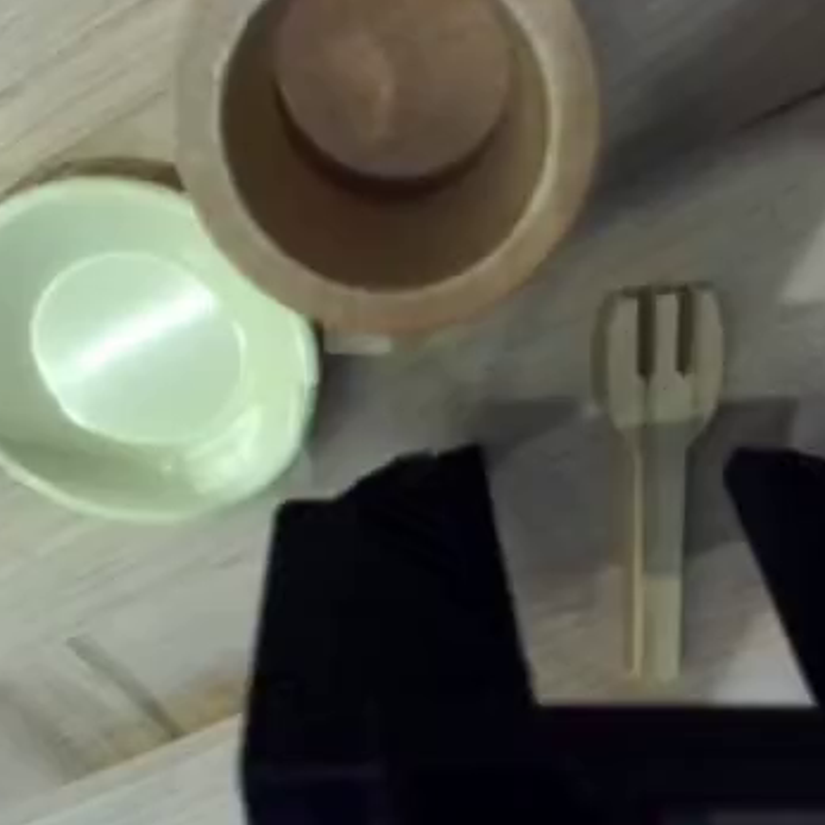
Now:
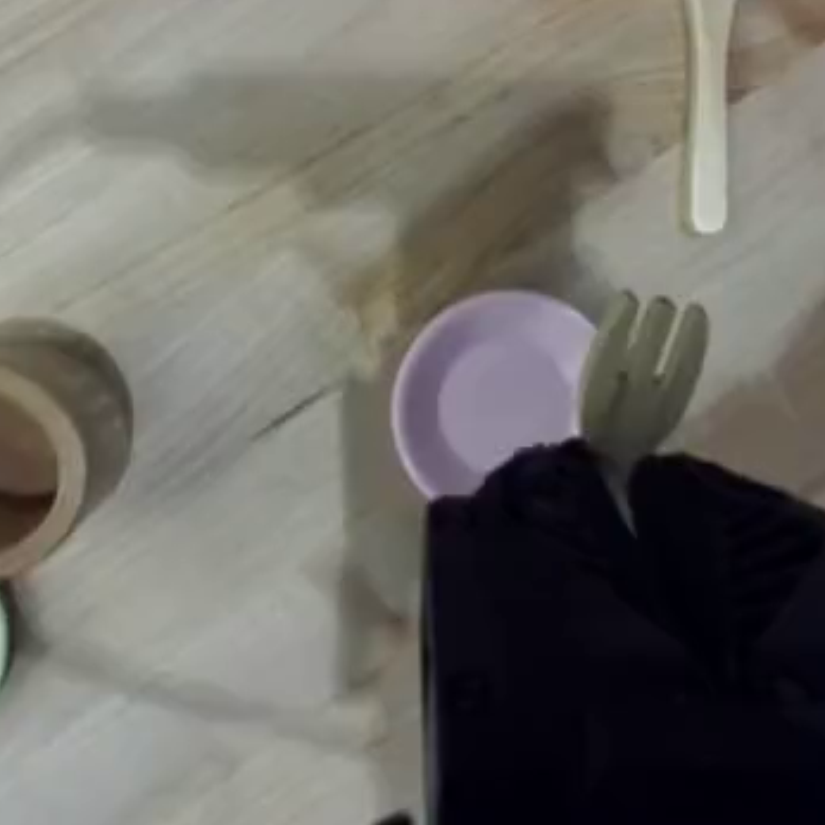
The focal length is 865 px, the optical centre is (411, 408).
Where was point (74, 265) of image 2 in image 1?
out of view
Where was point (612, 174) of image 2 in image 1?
out of view
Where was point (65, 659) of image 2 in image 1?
[379, 424]
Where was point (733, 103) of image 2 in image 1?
out of view
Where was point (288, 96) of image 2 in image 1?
out of view
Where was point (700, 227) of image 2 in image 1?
out of view
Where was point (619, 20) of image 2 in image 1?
out of view
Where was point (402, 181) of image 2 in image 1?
out of view
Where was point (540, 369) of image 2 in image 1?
out of view
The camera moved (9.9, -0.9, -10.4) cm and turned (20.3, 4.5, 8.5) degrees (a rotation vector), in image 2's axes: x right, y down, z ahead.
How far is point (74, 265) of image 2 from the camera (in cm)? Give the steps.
Same point in image 1: out of view, so can't triangulate
Depth by eye ≈ 27.6 cm
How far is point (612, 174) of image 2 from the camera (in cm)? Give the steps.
Same point in image 1: out of view, so can't triangulate
Depth by eye ≈ 29.5 cm
